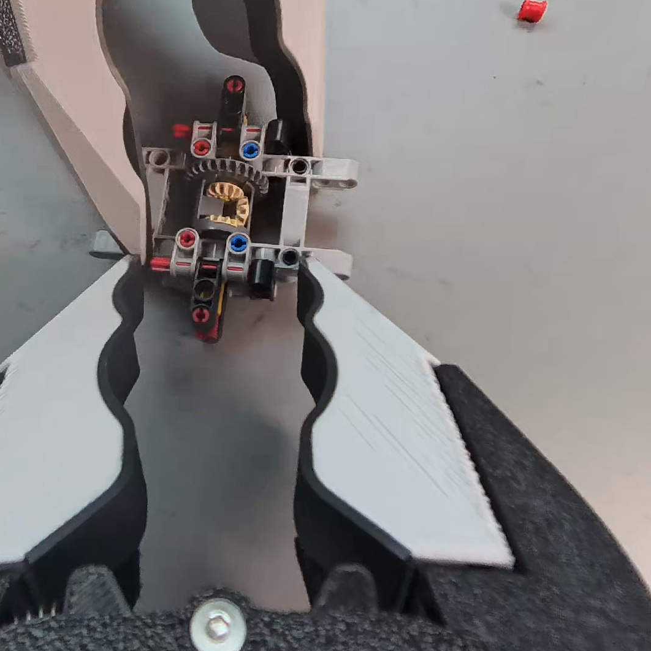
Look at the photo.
1. How far away from the viewer does the point at x=259, y=330 sit?
6.7 inches
2. distance from camera to the point at x=598, y=140?
8.2 inches
3. What distance is the point at x=346, y=308 from the camera at?
4.5 inches
4. the depth at the point at x=257, y=399?
6.4 inches
